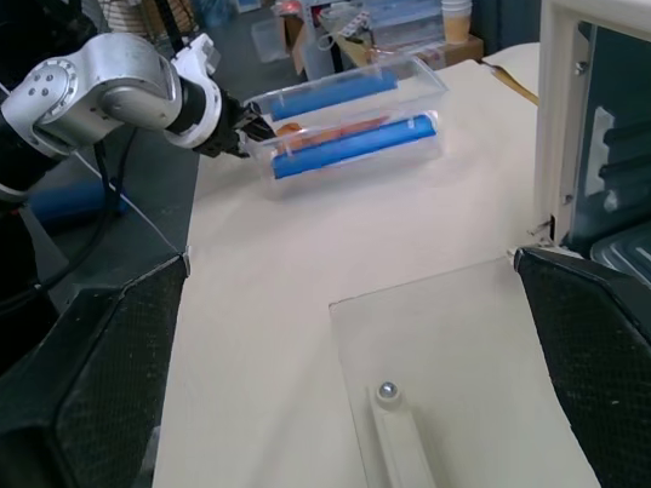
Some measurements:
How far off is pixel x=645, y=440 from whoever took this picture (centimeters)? The camera is 6.3 centimeters from pixel x=645, y=440.
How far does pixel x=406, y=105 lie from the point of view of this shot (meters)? Around 0.442 meters.
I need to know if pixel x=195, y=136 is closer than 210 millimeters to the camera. No.
